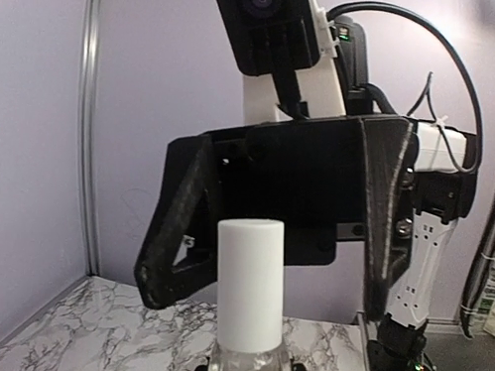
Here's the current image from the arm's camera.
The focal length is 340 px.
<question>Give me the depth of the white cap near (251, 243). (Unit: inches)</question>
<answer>About 2.9 in.</answer>
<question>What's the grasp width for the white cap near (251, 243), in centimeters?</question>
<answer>About 1.5 cm.</answer>
